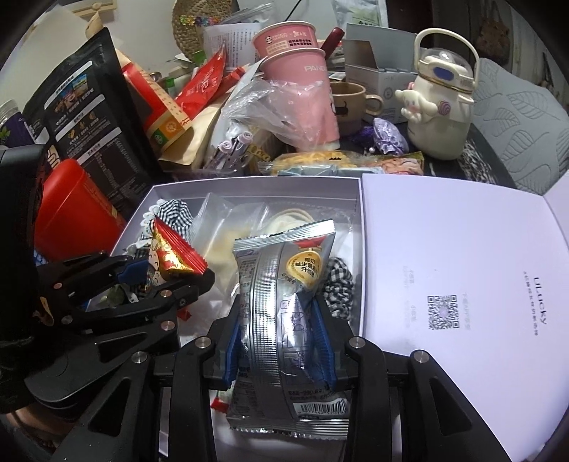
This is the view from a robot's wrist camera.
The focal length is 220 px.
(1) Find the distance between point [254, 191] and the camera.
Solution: 19.3 centimetres.
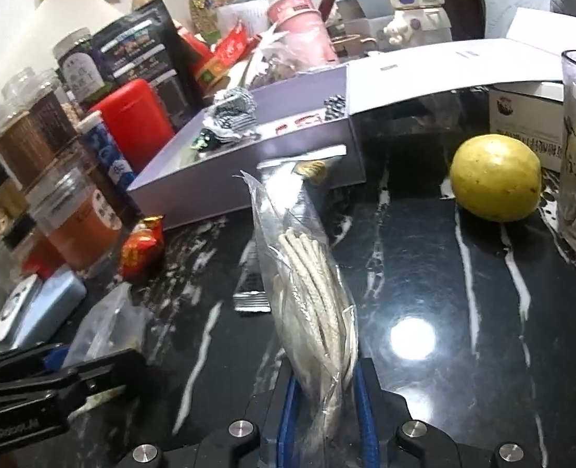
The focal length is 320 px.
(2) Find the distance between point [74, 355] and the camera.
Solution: 15.8 centimetres.
